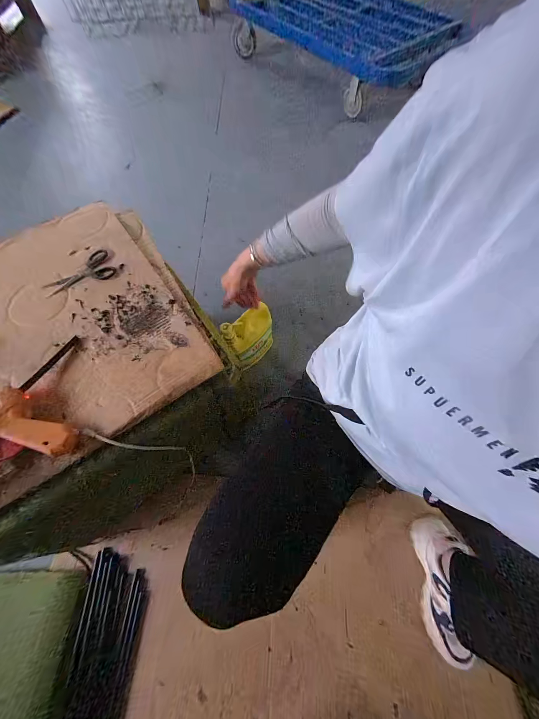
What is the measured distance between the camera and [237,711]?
1.637 ft

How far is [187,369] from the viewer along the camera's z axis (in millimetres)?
475

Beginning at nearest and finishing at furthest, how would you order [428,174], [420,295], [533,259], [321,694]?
[533,259]
[428,174]
[420,295]
[321,694]

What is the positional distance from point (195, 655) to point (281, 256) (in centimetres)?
88.5

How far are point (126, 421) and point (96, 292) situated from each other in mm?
287

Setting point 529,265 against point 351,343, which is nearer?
point 529,265

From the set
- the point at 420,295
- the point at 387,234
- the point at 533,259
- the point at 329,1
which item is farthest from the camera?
the point at 329,1

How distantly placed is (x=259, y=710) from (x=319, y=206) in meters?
0.908

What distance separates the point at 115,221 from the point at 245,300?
0.359 m

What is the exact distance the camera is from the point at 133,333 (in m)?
0.506

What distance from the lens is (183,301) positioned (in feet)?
1.756

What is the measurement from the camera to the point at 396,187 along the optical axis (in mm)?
187

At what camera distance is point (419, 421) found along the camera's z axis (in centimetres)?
23.7

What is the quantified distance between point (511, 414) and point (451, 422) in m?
0.040

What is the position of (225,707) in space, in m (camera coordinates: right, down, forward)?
(-0.086, 0.677, 0.510)

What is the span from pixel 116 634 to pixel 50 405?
59.8cm

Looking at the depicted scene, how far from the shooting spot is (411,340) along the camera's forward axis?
0.704 ft

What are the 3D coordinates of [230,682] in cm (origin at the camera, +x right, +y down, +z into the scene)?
(-8.0, 66.8, 54.3)

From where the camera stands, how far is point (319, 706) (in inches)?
20.23

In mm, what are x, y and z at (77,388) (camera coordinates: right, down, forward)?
(-347, 52, 473)

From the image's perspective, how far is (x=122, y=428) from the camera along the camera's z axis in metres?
0.444

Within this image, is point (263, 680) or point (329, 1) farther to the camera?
point (263, 680)

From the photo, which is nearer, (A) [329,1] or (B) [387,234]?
(B) [387,234]
